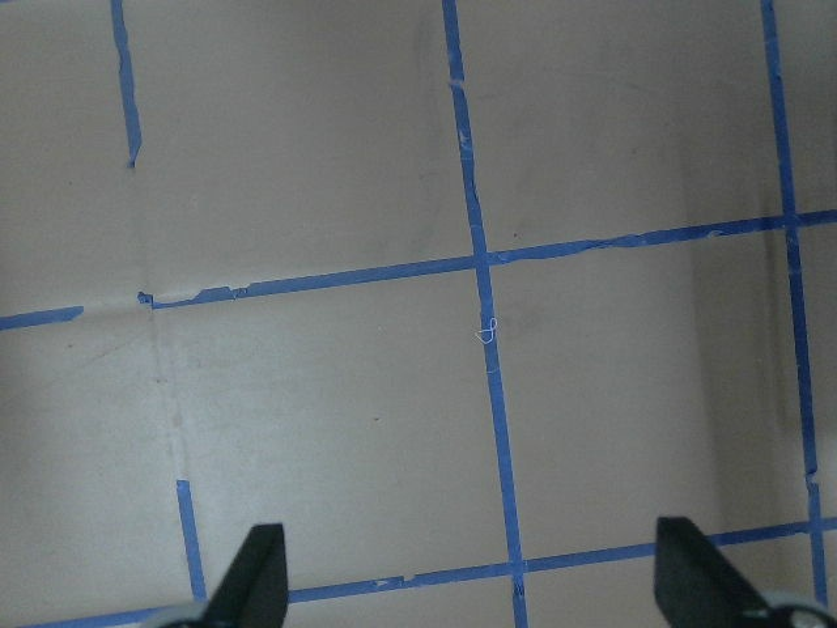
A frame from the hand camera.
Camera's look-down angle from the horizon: 87°
